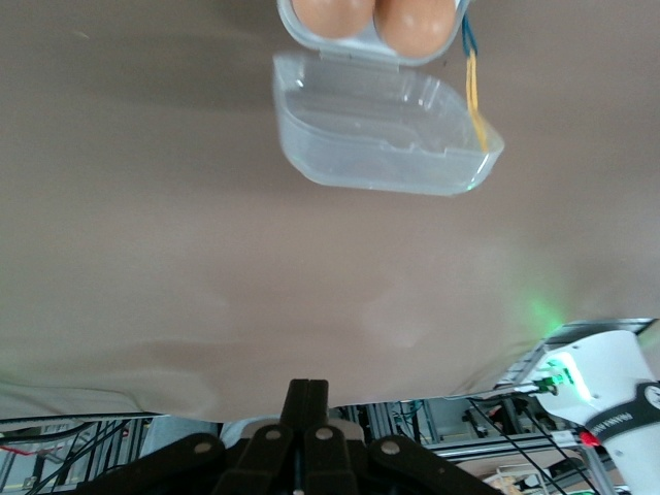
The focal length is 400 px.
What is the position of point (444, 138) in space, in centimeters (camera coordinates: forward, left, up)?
(22.1, -6.2, 6.3)

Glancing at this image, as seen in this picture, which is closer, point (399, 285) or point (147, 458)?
point (147, 458)

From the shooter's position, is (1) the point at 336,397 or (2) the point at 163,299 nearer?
(2) the point at 163,299

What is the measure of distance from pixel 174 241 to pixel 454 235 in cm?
27.7

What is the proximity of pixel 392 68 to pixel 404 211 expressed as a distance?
0.545ft

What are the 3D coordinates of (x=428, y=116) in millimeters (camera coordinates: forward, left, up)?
(237, -57, 81)

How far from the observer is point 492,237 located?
0.43m

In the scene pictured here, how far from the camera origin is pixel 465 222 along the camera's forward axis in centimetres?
40.7

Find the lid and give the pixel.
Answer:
(382, 134)

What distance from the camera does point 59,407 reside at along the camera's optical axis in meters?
0.57

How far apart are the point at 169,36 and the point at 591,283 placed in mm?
576

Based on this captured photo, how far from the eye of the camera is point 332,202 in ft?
1.17

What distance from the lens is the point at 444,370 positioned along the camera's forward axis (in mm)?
698

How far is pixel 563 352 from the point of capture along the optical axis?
26.27 inches

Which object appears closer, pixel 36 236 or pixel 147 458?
pixel 147 458

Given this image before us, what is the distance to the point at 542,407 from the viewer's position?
2.481 feet

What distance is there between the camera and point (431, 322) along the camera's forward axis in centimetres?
55.5

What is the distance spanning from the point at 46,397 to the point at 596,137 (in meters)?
0.71
